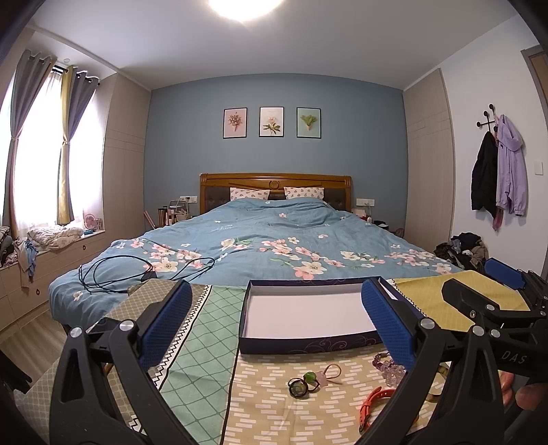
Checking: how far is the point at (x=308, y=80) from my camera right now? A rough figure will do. 7 ft or so.
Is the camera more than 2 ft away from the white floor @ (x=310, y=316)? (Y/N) N.
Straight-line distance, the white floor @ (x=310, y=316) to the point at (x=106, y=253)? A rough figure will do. About 3 ft.
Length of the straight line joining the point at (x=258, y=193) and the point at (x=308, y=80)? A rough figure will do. roughly 5 ft
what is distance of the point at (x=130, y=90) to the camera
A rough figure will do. The camera is 6 ft from the point at (x=130, y=90).
